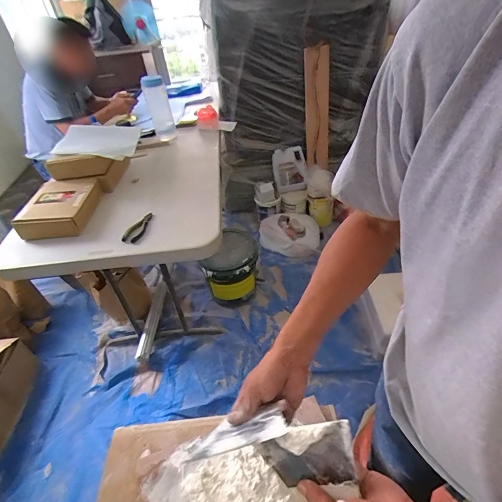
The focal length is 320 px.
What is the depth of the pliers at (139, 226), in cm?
108.4
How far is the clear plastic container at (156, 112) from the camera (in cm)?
153.4
